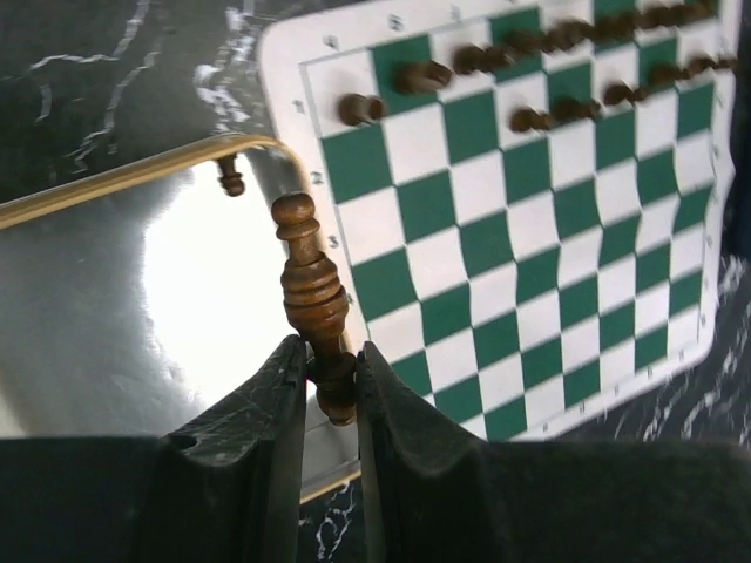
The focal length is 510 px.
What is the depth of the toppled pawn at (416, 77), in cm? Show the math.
Physical span ≈ 3.0 cm
Edges: (397, 77), (452, 77)
Span in the image = 452 − 397 = 55 px
Distance from the camera = focal length × physical span ÷ span in the image = 510 × 3.0 ÷ 55 = 27.8 cm
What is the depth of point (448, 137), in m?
0.292
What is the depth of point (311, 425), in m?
0.314
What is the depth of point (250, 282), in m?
0.274
